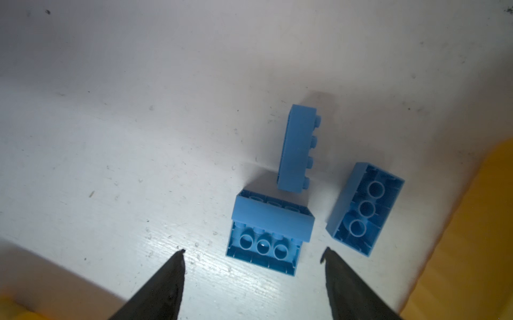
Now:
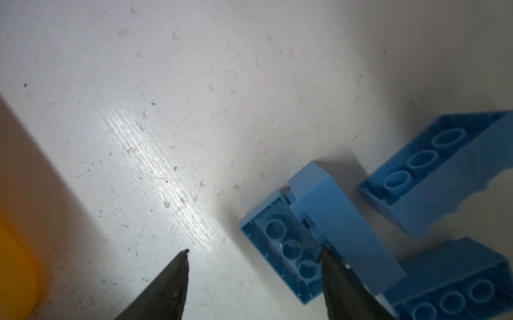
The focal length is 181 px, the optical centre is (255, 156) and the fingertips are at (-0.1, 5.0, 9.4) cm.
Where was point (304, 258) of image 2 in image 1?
[275, 245]
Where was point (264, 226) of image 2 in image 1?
[239, 243]
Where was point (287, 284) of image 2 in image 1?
[274, 270]
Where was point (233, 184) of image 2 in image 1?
[212, 232]
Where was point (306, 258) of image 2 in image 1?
[277, 244]
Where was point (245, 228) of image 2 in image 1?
[229, 252]
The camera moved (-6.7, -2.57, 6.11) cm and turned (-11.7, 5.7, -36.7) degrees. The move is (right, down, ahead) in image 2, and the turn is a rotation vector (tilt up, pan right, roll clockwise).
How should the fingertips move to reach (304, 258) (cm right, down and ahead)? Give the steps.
Same point in image 1: (275, 245)
Lens distortion: small
Corrected for the turn = (275, 245) rotated by (11.7, -5.7, 36.7) degrees = (215, 195)
Shift in x = 215 − 304 = -89 px
Pixels from centre = 215 − 255 = -40 px
Depth = (focal length × move right − pixels from centre × move ahead) ÷ shift = (181 × (-6.7) − (-40) × 6.11) ÷ (-89) = (-1212.7 − (-244.4)) ÷ (-89) = -968.3 ÷ (-89) = 10.9 cm
Right of the camera ≈ 3.0 cm
Down from the camera ≈ 5.7 cm
Offset = (right, down, depth) − fingertips = (3.0, 5.7, 10.9) − (-0.1, 5.0, 9.4) = (3.1, 0.7, 1.5) cm
Between the fingers? maybe
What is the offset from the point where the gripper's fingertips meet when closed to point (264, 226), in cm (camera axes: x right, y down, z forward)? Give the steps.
Same point in image 1: (239, 243)
Lens distortion: small
Corrected for the turn = (239, 243) rotated by (11.7, -5.7, 36.7) degrees = (187, 174)
Shift in x = 187 − 264 = -77 px
Pixels from centre = 187 − 255 = -68 px
Depth = (focal length × move right − pixels from centre × move ahead) ÷ shift = (181 × (-6.7) − (-68) × 6.11) ÷ (-77) = (-1212.7 − (-415.48)) ÷ (-77) = -797.22 ÷ (-77) = 10.4 cm
Right of the camera ≈ 0.5 cm
Down from the camera ≈ 3.8 cm
Offset = (right, down, depth) − fingertips = (0.5, 3.8, 10.4) − (-0.1, 5.0, 9.4) = (0.6, -1.2, 1.0) cm
Between the fingers? maybe
